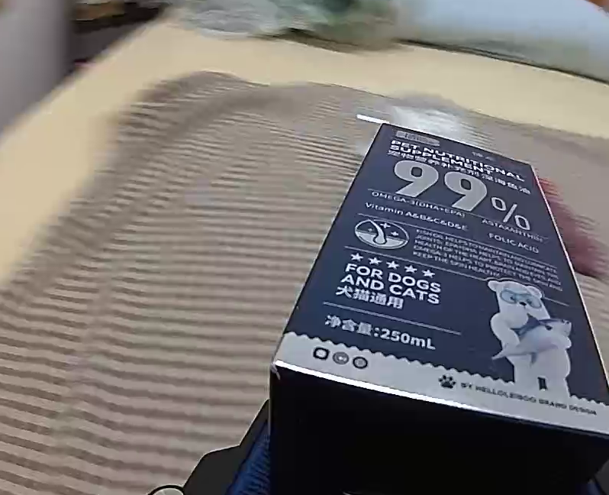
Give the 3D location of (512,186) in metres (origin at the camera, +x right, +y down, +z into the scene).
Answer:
(0.063, -0.020, 0.133)

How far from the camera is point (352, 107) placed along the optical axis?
0.737 metres

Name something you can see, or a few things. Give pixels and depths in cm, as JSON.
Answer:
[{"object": "long dark blue cardboard box", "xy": [444, 302], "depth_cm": 8.5}]

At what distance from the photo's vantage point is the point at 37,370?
1.029 ft

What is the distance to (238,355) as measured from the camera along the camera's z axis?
0.341 meters

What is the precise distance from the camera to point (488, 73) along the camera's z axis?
1.082 meters

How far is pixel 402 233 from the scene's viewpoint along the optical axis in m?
0.105

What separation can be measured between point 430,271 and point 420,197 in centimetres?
3.3

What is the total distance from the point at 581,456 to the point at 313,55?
1.052m

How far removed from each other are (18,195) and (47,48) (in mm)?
1484

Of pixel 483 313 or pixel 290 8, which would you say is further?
pixel 290 8

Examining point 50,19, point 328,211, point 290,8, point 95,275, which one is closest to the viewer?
point 95,275

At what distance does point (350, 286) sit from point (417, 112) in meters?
0.505

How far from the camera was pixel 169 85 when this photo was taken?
67.2 centimetres

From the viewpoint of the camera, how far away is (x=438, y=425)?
6.7 cm

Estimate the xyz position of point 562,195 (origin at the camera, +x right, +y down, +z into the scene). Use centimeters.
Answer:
(36.5, -8.1, 59.7)

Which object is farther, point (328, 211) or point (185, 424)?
point (328, 211)

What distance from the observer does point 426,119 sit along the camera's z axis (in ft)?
1.732
